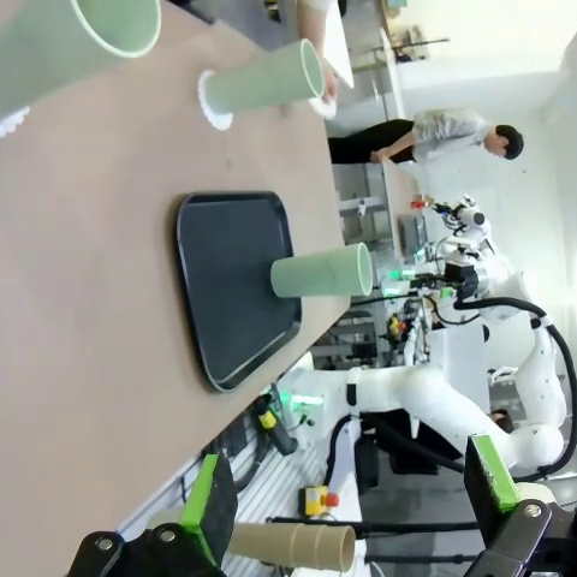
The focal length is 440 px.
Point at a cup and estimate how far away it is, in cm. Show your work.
Position in the image: (340, 271)
Edges: (270, 272), (371, 268)
Apparent size = sqrt((371 - 270)**2 + (272 - 268)**2) = 101 px
Physical size ~ 17.2 cm
Distance = focal length * physical size / apparent size = 440 * 17.2 / 101 = 74.9 cm
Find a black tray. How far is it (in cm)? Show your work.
Position in the image: (231, 235)
Edges: (225, 194), (254, 369)
Apparent size = sqrt((254 - 225)**2 + (369 - 194)**2) = 177 px
Physical size ~ 26.2 cm
Distance = focal length * physical size / apparent size = 440 * 26.2 / 177 = 65.1 cm
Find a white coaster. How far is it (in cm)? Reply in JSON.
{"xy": [9, 126], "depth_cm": 27.8}
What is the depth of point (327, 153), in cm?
114.3
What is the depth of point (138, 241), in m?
0.44
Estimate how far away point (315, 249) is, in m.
0.98
